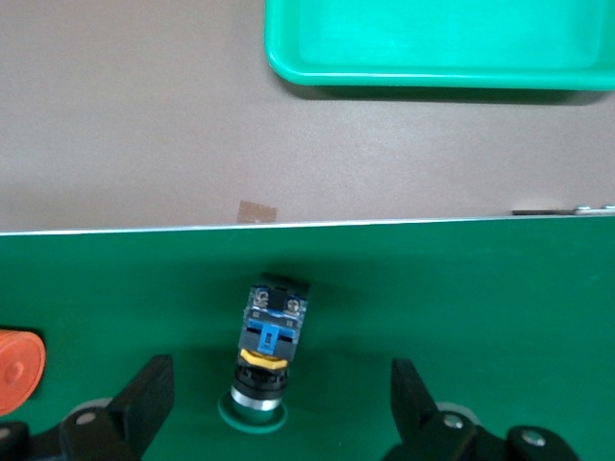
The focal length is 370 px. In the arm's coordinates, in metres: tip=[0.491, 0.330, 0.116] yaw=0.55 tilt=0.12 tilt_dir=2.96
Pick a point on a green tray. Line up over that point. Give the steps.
Green tray: at (479, 43)
Where the gripper would land: (293, 345)
Offset right in the picture ~ 0.125 m
Offset up in the picture ~ 0.189 m
Picture right, in the arm's axes = (cos(yaw), sin(yaw)) = (cos(0.55), sin(0.55)) = (0.853, 0.523)
Picture up, in the arm's axes = (-sin(yaw), cos(yaw)) = (-0.523, 0.853)
Move = offset right * picture right + offset up * picture up = 0.125 * (0.853, 0.523) + 0.189 * (-0.523, 0.853) = (0.008, 0.227) m
Goal = tip + move = (0.491, 0.330) + (0.008, 0.227) = (0.499, 0.557) m
Length of the move = sqrt(0.008**2 + 0.227**2) = 0.227 m
Lined up before moving (within 0.02 m)? 0.227 >= 0.02, so no
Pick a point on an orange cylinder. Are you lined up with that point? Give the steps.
Orange cylinder: at (22, 348)
Where the gripper would land: (293, 345)
Offset right in the picture ~ -0.159 m
Offset up in the picture ~ -0.008 m
Picture right, in the arm's axes = (cos(yaw), sin(yaw)) = (cos(0.55), sin(0.55)) = (0.853, 0.523)
Picture up, in the arm's axes = (-sin(yaw), cos(yaw)) = (-0.523, 0.853)
Move = offset right * picture right + offset up * picture up = -0.159 * (0.853, 0.523) + (-0.008) * (-0.523, 0.853) = (-0.131, -0.090) m
Goal = tip + move = (0.491, 0.330) + (-0.131, -0.090) = (0.360, 0.240) m
Length of the move = sqrt((-0.131)**2 + (-0.090)**2) = 0.159 m
Lined up (within 0.02 m)? 0.159 >= 0.02, so no
